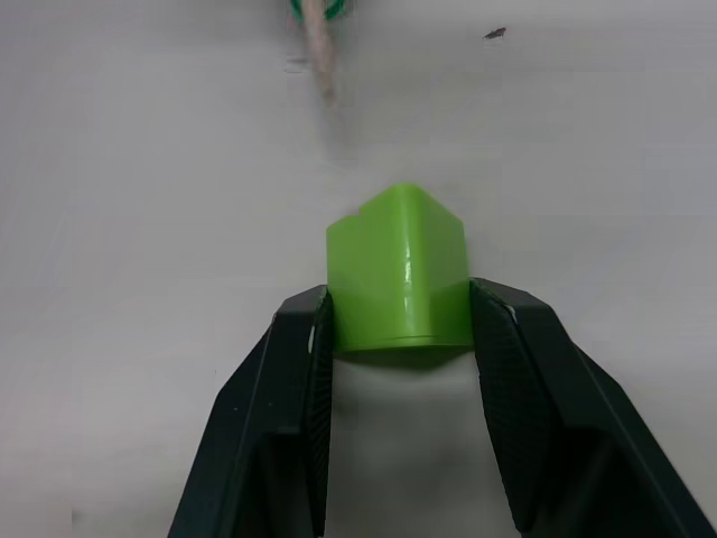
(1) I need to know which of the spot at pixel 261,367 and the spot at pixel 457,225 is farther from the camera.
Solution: The spot at pixel 457,225.
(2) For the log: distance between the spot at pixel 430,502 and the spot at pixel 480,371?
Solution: 1in.
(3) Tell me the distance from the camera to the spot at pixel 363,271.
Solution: 3in.
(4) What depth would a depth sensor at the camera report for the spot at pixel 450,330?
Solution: 3in.
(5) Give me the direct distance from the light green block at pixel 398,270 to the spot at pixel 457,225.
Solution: 1in.
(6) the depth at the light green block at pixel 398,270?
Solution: 3in.
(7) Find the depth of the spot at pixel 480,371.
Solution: 3in.
